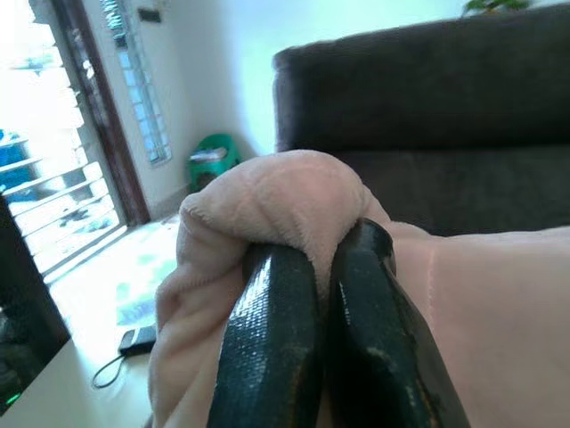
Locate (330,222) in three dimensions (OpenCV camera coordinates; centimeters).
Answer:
(0.9, 0.2, 7.6)

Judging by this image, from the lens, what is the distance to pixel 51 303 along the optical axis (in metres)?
0.884

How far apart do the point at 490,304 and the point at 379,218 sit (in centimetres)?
4.2

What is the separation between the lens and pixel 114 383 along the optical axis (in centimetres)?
76.4

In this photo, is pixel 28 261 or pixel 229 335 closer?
pixel 229 335

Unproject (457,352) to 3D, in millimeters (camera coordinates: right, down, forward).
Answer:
(41, 35, 87)

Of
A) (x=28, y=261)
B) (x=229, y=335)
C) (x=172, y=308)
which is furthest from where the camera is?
(x=28, y=261)

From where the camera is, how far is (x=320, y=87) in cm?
69.0

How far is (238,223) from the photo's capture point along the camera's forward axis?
0.081 m

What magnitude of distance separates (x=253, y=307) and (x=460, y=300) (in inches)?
2.39

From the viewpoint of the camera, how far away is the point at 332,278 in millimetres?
69

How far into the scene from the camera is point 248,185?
0.267ft

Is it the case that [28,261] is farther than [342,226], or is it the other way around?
[28,261]

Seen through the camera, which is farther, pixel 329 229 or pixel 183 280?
pixel 183 280

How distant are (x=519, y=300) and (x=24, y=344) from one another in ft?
3.661

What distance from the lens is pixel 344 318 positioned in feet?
0.197

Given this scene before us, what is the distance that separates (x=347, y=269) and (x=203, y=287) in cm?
4.9

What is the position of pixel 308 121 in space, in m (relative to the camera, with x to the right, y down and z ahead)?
(0.042, -0.175, 0.705)

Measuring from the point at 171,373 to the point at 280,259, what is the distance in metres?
0.058

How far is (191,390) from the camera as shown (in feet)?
0.319

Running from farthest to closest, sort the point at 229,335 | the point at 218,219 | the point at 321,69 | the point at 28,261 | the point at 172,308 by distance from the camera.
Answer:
the point at 28,261
the point at 321,69
the point at 172,308
the point at 218,219
the point at 229,335

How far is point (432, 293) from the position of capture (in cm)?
9.4

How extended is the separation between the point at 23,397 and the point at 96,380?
0.498ft
